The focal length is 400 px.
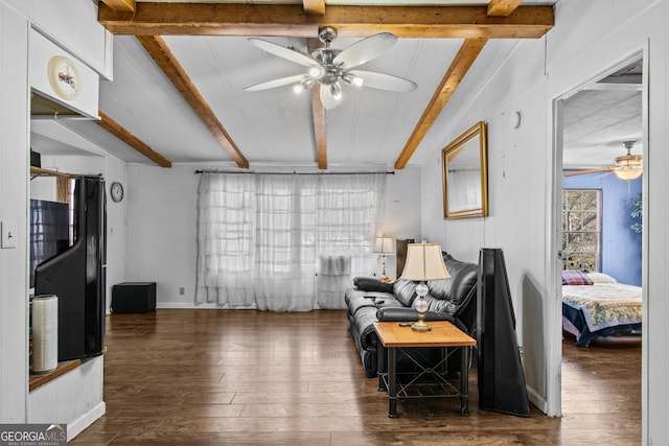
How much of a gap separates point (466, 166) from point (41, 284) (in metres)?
3.74

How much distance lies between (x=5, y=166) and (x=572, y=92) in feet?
9.95

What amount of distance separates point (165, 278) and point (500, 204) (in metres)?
5.36

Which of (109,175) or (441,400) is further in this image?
(109,175)

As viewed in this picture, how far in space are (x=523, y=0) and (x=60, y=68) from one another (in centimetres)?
271

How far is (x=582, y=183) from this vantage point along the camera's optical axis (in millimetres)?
6941

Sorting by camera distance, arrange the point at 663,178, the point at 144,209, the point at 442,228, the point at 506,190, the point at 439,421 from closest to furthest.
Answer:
the point at 663,178 < the point at 439,421 < the point at 506,190 < the point at 442,228 < the point at 144,209

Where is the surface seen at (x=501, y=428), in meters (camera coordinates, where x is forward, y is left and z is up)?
(2.48, -1.03, -1.27)

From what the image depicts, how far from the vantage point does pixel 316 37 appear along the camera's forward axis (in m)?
2.89

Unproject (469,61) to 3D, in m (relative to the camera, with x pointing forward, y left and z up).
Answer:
(3.25, -1.09, 1.31)

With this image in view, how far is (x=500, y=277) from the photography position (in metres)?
2.73

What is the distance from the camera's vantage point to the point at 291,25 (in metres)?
2.62

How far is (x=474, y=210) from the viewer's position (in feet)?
13.1

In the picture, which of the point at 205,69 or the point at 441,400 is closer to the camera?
the point at 441,400

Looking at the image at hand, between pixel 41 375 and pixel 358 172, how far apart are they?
5143 mm

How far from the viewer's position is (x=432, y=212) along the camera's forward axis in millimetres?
5969

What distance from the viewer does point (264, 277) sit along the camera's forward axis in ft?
21.3

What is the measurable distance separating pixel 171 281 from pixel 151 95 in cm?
346

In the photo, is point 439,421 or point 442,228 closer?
point 439,421

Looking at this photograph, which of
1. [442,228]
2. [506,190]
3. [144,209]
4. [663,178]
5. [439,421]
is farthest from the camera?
[144,209]

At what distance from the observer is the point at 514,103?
3152 millimetres

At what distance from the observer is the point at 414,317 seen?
3199 millimetres

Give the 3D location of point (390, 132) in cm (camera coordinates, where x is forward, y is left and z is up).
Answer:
(514, -71, 116)
